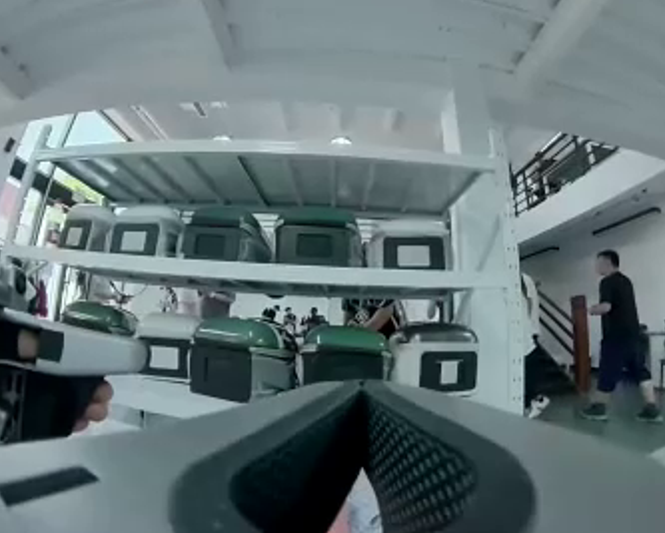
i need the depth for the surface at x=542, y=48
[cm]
around 123.0 cm

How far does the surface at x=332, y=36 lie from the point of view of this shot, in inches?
around 60.3 in

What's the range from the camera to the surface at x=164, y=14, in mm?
around 1363 mm

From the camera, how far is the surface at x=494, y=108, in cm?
around 166.1 cm

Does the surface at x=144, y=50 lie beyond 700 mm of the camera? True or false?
true

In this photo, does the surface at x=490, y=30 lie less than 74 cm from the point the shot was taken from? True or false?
false

